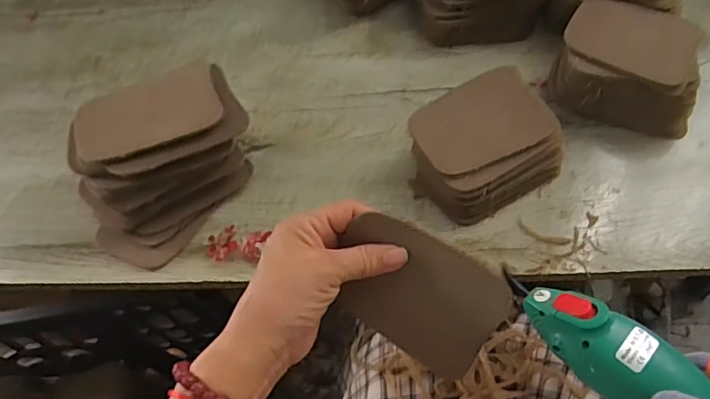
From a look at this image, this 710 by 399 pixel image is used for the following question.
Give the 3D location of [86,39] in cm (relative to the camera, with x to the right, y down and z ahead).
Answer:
(-29.6, -17.8, 69.5)

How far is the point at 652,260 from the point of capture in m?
0.431

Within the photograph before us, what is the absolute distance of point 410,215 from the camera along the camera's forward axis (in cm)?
49.8

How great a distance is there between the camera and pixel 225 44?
65.8 cm

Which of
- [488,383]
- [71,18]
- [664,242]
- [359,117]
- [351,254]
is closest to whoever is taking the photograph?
[351,254]

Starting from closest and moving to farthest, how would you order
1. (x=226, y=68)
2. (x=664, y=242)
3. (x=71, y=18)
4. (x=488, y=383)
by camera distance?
(x=488, y=383), (x=664, y=242), (x=226, y=68), (x=71, y=18)

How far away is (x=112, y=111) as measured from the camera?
504mm

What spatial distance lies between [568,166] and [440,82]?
6.55 inches

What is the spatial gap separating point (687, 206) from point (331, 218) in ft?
1.095

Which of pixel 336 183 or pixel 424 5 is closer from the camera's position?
pixel 336 183

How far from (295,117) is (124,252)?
207mm

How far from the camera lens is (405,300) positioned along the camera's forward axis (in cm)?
35.3

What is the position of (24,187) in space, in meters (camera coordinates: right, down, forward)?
(-0.310, -0.008, 0.586)

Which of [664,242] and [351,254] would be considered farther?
[664,242]

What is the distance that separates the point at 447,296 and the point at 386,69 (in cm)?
32.9

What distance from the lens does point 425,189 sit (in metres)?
0.504

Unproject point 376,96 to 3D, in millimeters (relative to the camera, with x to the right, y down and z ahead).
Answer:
(27, -107, 584)

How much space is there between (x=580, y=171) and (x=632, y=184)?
50 mm

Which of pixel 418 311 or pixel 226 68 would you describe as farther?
pixel 226 68

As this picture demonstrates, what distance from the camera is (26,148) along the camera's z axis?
0.616m

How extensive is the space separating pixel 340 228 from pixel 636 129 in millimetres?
339

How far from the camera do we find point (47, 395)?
29.05 inches

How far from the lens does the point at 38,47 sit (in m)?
0.701
